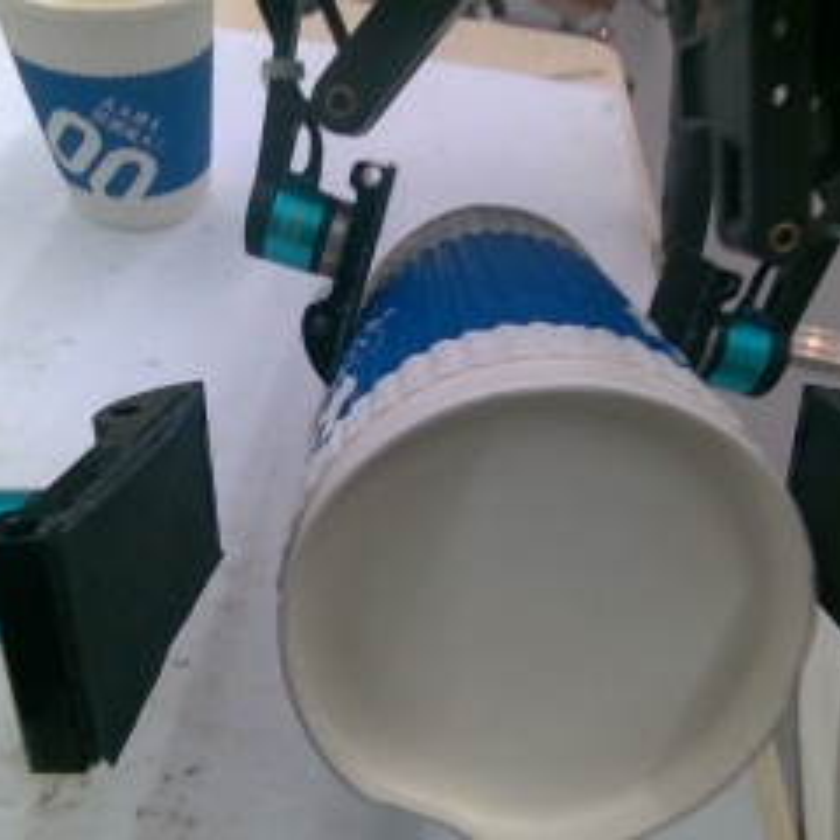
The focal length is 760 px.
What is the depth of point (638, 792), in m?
0.093
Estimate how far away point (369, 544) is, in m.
0.071
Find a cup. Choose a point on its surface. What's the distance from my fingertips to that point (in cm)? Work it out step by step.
Where the fingertips would meet: at (495, 469), depth ≈ 11.4 cm
Cup: at (113, 57), depth ≈ 25.4 cm
Forward = object depth - fingertip depth = 25.4 - 11.4 = 14.0 cm
Right of the fingertips ≈ -11.6 cm
Down from the fingertips ≈ -12.9 cm
Total distance = sqrt(forward^2 + right^2 + down^2) = sqrt(14.0^2 + (-11.6)^2 + (-12.9)^2) = 22.3 cm
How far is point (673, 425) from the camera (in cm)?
6.5
